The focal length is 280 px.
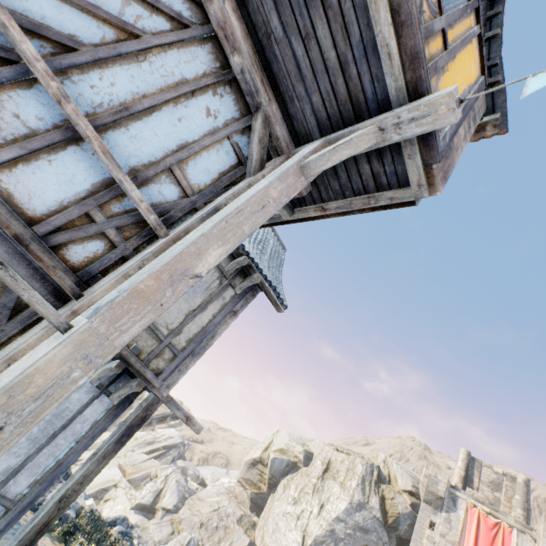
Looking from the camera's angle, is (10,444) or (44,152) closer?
(10,444)

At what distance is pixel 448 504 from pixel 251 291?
29.9m

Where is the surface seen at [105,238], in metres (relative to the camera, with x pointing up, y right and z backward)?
(0.30, -1.48, -2.49)

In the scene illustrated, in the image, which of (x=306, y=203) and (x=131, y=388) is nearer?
(x=306, y=203)

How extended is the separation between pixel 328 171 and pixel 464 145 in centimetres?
185

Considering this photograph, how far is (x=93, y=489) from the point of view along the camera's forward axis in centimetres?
2876

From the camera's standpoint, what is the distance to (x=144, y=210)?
96.2 inches

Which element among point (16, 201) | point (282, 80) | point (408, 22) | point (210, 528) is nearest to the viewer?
point (16, 201)

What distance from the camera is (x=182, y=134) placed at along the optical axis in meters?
2.96

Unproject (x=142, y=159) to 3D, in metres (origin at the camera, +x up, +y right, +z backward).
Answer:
(1.09, -1.25, -2.69)

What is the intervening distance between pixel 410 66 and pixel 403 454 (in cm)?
9742

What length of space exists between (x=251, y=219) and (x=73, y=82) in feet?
6.00

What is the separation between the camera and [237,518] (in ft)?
95.0

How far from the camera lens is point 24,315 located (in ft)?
6.87

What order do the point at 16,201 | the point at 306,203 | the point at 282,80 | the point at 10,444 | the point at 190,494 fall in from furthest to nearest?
the point at 190,494 → the point at 306,203 → the point at 282,80 → the point at 16,201 → the point at 10,444

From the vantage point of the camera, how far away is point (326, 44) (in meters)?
2.73

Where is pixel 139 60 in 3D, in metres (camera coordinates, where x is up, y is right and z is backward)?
(2.01, -1.26, -2.66)

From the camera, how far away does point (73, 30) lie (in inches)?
90.8

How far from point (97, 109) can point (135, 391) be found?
15.8ft

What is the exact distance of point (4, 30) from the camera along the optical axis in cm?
186

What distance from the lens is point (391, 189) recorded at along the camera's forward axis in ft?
10.7

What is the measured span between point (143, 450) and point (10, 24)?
1758 inches

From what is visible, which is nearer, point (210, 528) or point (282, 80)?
point (282, 80)
